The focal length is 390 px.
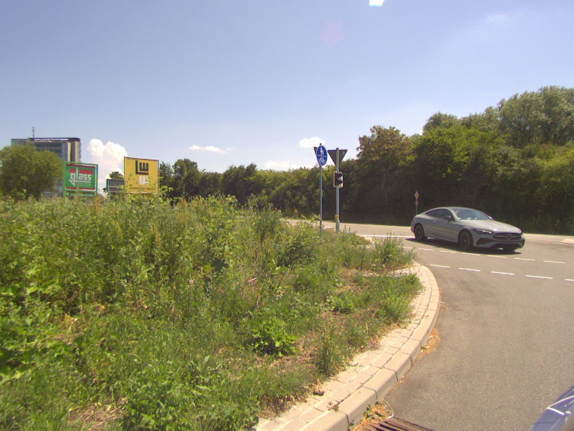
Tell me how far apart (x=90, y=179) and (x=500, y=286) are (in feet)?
63.5

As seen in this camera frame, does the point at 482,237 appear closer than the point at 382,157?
Yes

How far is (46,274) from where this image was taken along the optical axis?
15.2 feet

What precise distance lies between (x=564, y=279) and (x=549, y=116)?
41577 millimetres

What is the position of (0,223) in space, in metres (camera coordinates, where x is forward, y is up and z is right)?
(4.52, -0.09, -3.57)

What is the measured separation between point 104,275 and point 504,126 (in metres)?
56.0

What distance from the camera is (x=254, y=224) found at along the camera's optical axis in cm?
1040

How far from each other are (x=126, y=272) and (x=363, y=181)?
39.0m

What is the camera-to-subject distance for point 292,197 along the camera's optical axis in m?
55.4

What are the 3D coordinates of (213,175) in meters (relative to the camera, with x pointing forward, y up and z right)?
(68.23, 6.82, -13.17)

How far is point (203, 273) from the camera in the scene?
21.8 ft

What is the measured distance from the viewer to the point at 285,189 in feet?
182

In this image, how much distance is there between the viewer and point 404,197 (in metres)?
45.3

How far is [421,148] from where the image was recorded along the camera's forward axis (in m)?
41.2

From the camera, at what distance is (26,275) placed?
3.99 m

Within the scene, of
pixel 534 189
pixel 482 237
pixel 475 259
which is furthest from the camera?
pixel 534 189

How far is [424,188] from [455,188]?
279cm

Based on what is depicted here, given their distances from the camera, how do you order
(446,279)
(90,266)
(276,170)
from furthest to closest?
1. (276,170)
2. (446,279)
3. (90,266)

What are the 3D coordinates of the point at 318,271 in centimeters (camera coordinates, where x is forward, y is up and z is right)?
(647, -88, 50)

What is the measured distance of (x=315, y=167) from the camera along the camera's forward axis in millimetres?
53991

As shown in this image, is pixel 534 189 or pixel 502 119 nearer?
pixel 534 189

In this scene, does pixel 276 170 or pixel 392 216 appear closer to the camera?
pixel 392 216

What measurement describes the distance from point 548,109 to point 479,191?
14.1 meters
